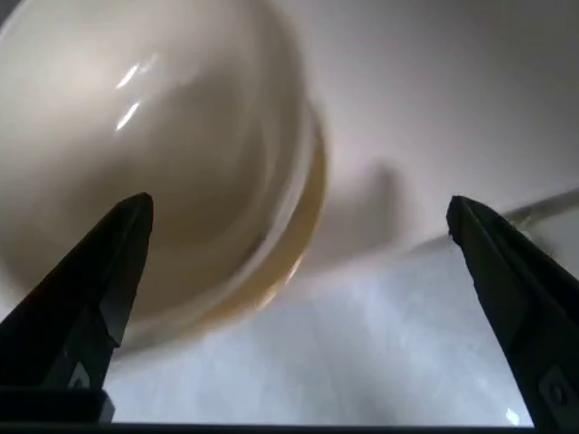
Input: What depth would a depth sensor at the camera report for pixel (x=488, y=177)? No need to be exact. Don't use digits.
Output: nineteen centimetres
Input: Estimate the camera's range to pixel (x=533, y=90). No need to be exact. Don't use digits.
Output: eighteen centimetres
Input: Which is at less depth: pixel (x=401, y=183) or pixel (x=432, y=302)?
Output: pixel (x=401, y=183)
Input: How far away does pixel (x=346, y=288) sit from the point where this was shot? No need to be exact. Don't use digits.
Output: sixty centimetres
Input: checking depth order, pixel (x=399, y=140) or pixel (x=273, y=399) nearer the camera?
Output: pixel (x=399, y=140)
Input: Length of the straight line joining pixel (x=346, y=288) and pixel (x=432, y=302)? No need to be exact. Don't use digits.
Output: twelve centimetres
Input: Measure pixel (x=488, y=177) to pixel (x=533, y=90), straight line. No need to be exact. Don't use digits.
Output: four centimetres
